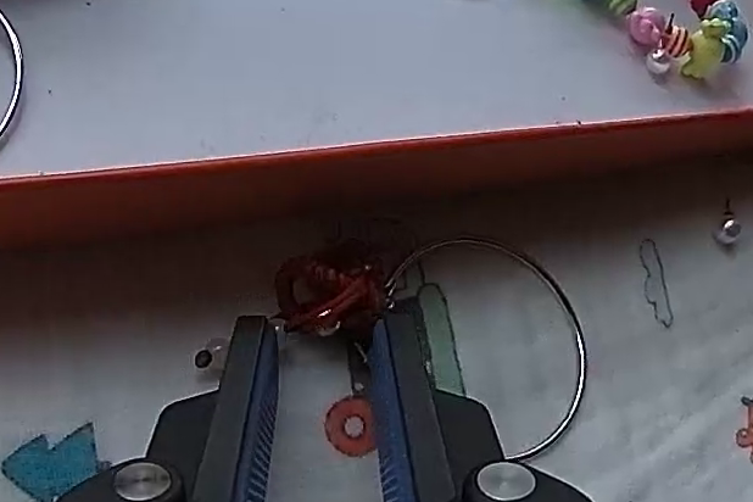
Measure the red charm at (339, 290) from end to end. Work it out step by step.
Physical size ≈ 2.1 cm
Opposite edges: (274, 290), (383, 290)
Size in the image = 383 - 274 = 109 px
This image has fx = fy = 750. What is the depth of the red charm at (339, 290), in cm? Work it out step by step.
Depth = focal length × physical size / size in the image = 750 × 2.1 / 109 = 14.4 cm
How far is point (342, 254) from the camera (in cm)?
14.8
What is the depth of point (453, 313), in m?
0.149
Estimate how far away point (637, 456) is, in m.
0.142
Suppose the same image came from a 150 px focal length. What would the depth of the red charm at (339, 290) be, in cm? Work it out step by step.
Depth = focal length × physical size / size in the image = 150 × 2.1 / 109 = 2.9 cm
